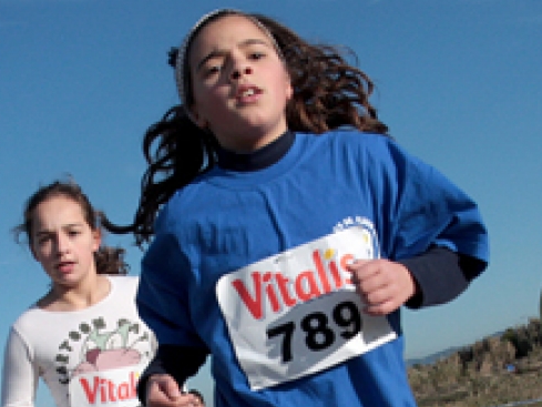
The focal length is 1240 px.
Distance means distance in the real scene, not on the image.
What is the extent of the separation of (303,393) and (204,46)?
3.21 feet

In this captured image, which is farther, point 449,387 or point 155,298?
point 449,387

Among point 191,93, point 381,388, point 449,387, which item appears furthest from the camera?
point 449,387

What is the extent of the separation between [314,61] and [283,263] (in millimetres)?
1051

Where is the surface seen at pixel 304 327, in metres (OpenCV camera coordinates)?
(0.08, 0.30, 3.05)

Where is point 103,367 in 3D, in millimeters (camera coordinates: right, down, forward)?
(-777, 761, 5744)

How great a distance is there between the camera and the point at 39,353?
19.1ft

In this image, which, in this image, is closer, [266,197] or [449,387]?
[266,197]

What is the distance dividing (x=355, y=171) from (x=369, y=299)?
1.47 ft

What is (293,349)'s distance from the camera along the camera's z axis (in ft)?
10.0

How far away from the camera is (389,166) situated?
322cm

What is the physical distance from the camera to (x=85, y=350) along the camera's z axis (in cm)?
582

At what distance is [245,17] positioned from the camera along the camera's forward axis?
3.51 meters

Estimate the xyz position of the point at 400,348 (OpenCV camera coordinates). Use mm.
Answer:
(323, 363, 3140)

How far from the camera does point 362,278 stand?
2.84 m

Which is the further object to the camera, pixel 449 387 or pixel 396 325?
pixel 449 387

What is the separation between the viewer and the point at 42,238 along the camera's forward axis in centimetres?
621

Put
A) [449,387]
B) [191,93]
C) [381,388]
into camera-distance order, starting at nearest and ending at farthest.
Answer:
1. [381,388]
2. [191,93]
3. [449,387]

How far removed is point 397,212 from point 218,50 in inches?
25.2

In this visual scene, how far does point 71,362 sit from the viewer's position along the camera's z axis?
579 centimetres

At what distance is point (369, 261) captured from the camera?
289 centimetres

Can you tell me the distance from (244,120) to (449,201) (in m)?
0.56

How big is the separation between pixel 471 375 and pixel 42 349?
1106cm
